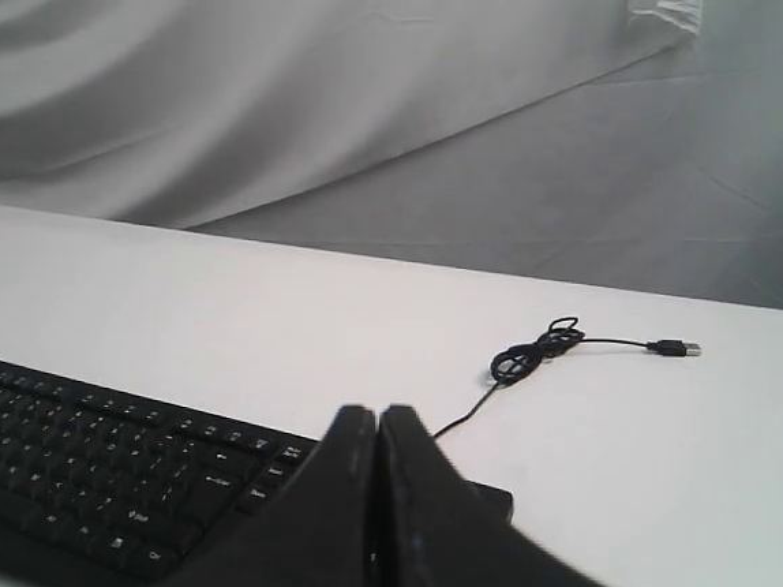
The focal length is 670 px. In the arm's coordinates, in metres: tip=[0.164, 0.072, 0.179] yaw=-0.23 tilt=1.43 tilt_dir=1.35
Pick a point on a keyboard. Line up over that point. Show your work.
Keyboard: at (83, 463)
Spot straight below the gripper: below the picture
Error right in the picture ≈ -0.181 m
Error up in the picture ≈ 0.232 m
Picture right, in the arm's axes = (cos(yaw), sin(yaw)) = (cos(-0.23), sin(-0.23)) = (0.974, -0.228)
Picture up, in the arm's axes = (-sin(yaw), cos(yaw)) = (0.228, 0.974)
Move = error right × picture right + error up × picture up = -0.181 × (0.974, -0.228) + 0.232 × (0.228, 0.974) = (-0.123, 0.267) m
Target = tip + move = (0.164, 0.072) + (-0.123, 0.267) = (0.041, 0.339) m
Distance to move = √((-0.123)² + 0.267²) = 0.294 m
Lined up already (within 0.02 m)? 0.294 ≥ 0.02, so no
